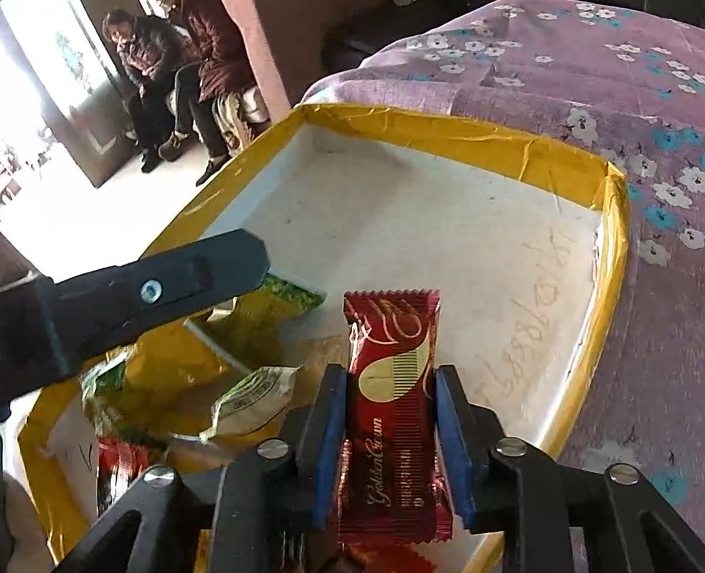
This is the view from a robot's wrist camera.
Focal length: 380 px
Depth check: is pixel (161, 121) in front of the red wafer bar at (391, 410) from the camera's point of view? (Y/N) N
Depth check: is pixel (402, 230) in front of pixel (170, 382) from the camera's point of view? (Y/N) N
Depth check: is pixel (329, 3) in front of pixel (646, 208) from the camera's point of view? (Y/N) N
